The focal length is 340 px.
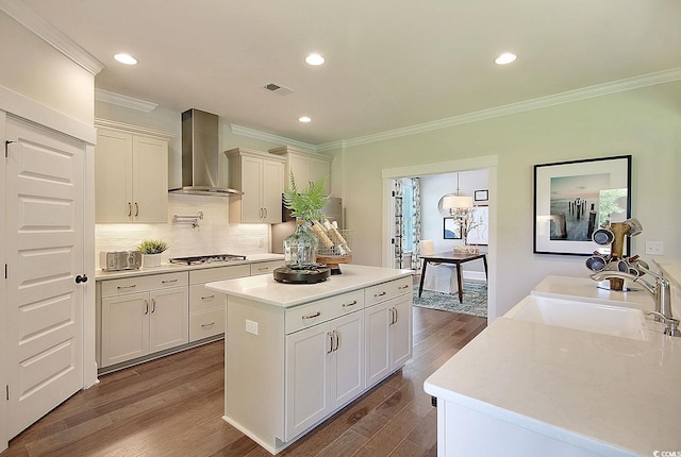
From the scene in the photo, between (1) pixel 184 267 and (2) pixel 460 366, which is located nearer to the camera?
(2) pixel 460 366

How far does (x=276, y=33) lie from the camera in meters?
2.43

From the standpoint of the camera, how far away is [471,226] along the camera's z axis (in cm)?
799

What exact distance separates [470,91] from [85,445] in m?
4.25

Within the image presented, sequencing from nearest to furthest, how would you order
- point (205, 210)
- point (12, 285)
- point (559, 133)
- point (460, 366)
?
point (460, 366)
point (12, 285)
point (559, 133)
point (205, 210)

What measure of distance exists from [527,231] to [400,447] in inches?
113

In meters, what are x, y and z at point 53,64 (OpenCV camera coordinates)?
(-2.06, -1.18, 2.44)

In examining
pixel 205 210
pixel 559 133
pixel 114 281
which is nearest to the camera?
pixel 114 281

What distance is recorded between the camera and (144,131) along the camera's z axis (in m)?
3.54

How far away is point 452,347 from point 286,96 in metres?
3.25

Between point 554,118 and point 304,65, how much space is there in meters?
2.77

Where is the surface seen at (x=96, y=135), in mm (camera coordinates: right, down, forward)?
(-2122, -809, 2943)

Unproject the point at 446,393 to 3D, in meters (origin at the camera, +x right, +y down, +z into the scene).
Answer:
(0.27, 0.43, 0.88)

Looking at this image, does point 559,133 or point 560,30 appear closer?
point 560,30

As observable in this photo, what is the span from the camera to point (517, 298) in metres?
3.96

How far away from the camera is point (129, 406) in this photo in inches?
98.6

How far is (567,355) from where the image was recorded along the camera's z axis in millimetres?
1123

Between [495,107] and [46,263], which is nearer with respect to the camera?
[46,263]

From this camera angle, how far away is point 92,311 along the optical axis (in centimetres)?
281

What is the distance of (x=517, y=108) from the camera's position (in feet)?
12.8

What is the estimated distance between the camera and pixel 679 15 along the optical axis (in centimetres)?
221

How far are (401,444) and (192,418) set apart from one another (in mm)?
1432

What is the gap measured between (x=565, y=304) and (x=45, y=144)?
3.56 meters
